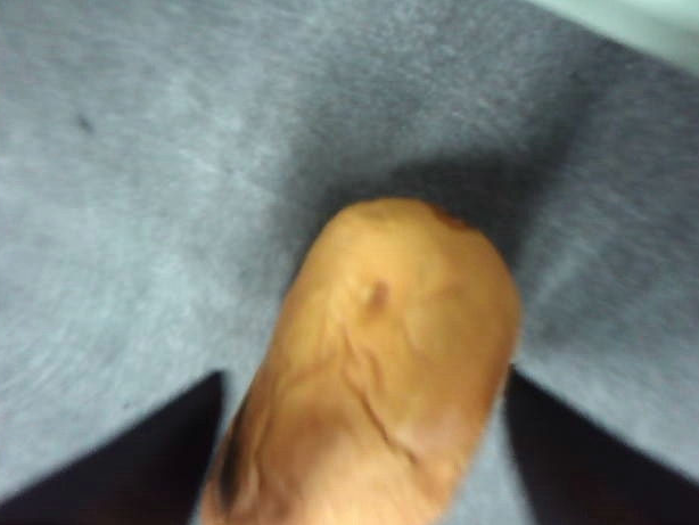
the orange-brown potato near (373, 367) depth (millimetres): 86
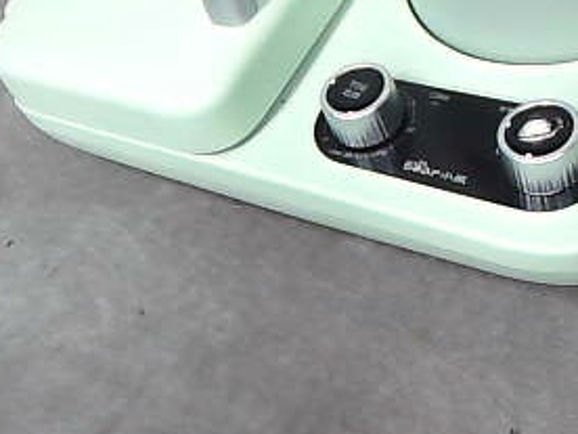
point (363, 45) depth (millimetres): 459
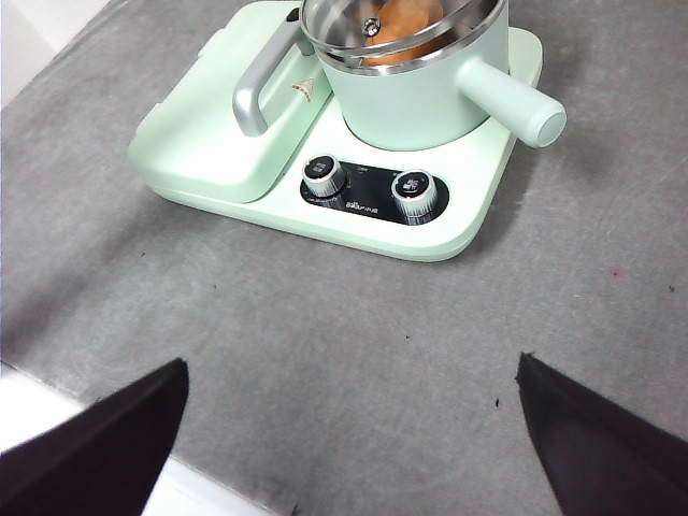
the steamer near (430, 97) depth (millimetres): 371
